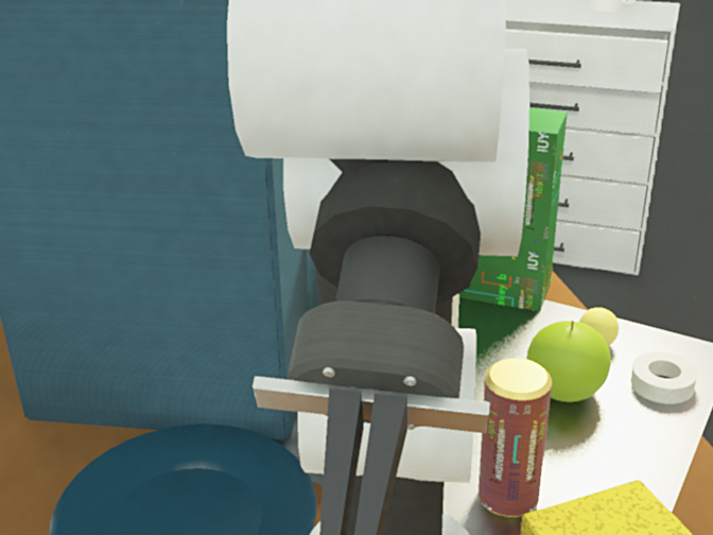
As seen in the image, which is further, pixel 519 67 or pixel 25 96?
pixel 25 96

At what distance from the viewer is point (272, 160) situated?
787mm

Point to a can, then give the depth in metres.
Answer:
(514,436), 0.793 metres

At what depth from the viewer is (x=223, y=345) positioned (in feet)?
2.900

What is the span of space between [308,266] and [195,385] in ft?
0.551

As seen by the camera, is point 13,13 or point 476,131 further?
point 13,13

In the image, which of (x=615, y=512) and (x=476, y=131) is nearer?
(x=476, y=131)

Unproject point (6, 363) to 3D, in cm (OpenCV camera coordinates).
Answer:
(-37.8, 10.4, 104.5)

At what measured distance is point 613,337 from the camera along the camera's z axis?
3.387ft

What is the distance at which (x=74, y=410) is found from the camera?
948mm

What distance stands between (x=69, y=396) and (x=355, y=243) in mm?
576

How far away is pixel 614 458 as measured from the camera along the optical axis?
90.5cm

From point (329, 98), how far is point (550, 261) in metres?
0.755

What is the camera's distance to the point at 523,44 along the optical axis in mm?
2234

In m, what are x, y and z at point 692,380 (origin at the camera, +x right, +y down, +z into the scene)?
(0.329, 0.111, 0.972)

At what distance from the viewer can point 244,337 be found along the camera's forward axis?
0.876 m

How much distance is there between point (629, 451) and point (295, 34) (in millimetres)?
639

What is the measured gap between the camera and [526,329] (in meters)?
1.086
